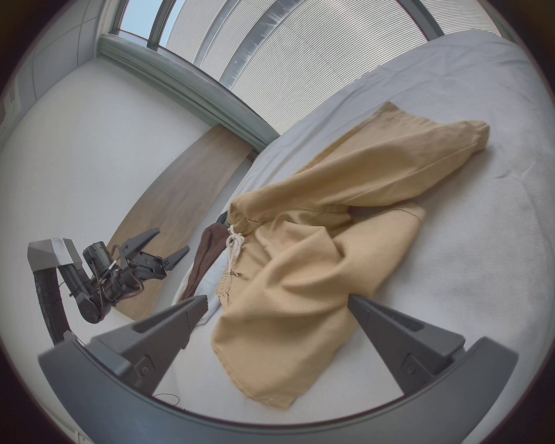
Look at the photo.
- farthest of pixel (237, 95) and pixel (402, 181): Pixel (237, 95).
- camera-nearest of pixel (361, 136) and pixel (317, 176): Pixel (317, 176).
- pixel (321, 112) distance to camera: 24 inches.
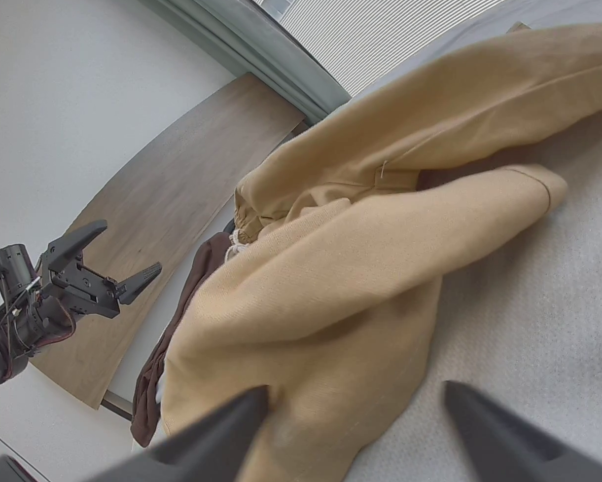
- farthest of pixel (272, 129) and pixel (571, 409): Pixel (272, 129).
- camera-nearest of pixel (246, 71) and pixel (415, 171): Pixel (415, 171).
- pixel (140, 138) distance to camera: 38 inches.
